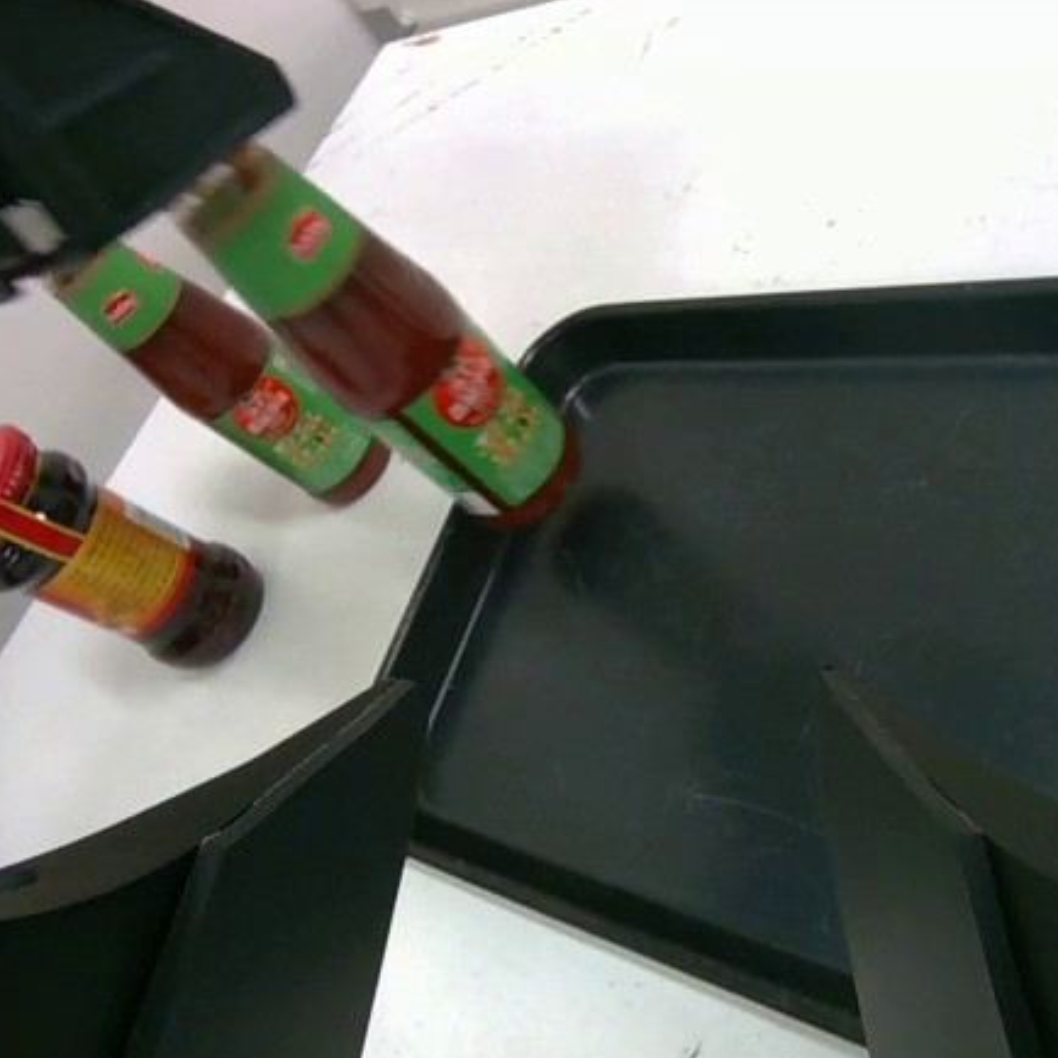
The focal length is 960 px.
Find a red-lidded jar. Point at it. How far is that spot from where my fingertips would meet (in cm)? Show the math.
Where the fingertips would meet: at (615, 696), depth ≈ 14.9 cm
Red-lidded jar: at (13, 515), depth ≈ 38.8 cm
Forward = object depth - fingertip depth = 38.8 - 14.9 = 23.9 cm
Right of the fingertips ≈ -25.4 cm
Down from the fingertips ≈ -4.2 cm
Distance = sqrt(forward^2 + right^2 + down^2) = sqrt(23.9^2 + (-25.4)^2 + (-4.2)^2) = 35.1 cm
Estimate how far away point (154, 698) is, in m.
0.500
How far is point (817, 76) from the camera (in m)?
0.456
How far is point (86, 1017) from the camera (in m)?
0.061
